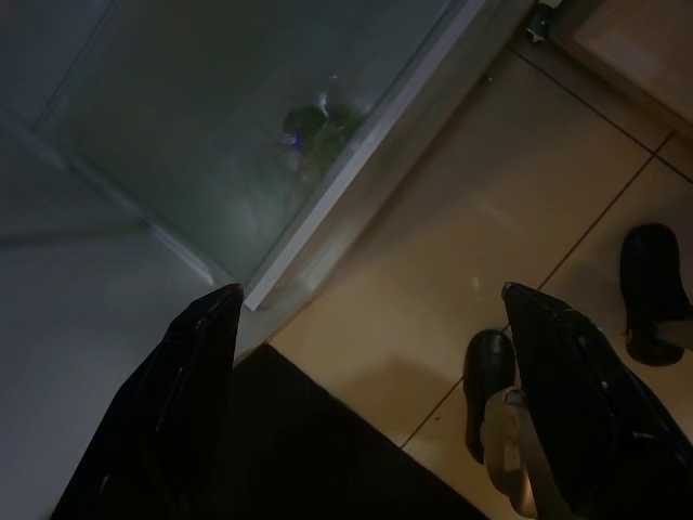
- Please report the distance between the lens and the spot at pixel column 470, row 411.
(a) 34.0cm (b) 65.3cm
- b
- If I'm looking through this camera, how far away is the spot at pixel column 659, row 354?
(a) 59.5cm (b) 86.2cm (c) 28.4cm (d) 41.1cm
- a
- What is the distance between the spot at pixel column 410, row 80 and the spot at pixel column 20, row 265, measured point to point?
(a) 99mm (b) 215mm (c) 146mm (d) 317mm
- d
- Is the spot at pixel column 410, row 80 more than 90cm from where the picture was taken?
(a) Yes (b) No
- b
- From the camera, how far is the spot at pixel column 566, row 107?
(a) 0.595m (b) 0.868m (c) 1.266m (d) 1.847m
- a
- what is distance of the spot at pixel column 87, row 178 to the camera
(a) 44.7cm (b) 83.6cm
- a
